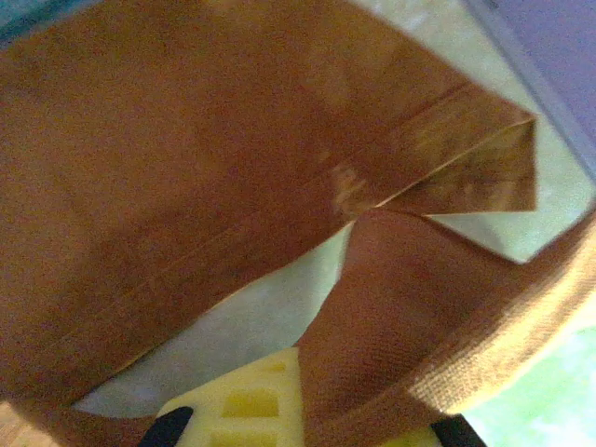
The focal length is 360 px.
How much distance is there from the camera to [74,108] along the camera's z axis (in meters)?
0.225

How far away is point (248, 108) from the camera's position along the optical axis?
23.2 cm

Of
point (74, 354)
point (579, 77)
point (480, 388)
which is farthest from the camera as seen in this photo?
point (579, 77)

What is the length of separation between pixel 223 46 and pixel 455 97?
0.506 feet

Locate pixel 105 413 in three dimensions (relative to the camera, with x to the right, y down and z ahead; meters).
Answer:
(-0.121, 0.117, 0.222)

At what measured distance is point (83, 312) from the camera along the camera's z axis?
22.3 centimetres

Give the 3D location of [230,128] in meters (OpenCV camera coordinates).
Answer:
(-0.045, -0.061, 0.231)

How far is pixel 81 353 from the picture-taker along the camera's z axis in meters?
0.222

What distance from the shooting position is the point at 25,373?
219mm

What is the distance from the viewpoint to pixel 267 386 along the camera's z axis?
7.1 cm

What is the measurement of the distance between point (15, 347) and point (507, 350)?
10.58 inches

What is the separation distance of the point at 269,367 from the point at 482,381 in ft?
0.138

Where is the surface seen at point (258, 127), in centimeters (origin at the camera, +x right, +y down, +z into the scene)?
(-2.7, -6.2, 23.2)

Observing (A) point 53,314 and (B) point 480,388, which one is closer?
(B) point 480,388

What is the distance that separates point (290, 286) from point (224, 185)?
0.250 feet

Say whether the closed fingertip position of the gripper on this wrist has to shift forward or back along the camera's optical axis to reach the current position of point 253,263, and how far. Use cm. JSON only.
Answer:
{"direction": "forward", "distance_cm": 13.7}

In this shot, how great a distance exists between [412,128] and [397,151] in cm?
1.8

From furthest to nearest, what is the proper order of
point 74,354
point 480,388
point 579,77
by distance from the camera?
1. point 579,77
2. point 74,354
3. point 480,388

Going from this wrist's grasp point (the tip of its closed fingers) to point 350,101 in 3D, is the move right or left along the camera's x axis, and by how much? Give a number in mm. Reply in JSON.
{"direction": "right", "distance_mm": 31}

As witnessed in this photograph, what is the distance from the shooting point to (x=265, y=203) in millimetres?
231

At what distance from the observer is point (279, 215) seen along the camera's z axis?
23.1 cm

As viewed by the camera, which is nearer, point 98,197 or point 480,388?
point 480,388

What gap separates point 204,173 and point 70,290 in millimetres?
110

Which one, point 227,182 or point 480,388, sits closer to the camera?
point 480,388

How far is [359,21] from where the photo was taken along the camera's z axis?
0.239 metres

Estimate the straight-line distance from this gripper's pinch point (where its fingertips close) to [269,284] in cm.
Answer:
14.0

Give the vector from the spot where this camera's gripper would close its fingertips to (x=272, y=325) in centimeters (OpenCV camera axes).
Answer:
(-2.0, 2.8, 13.7)
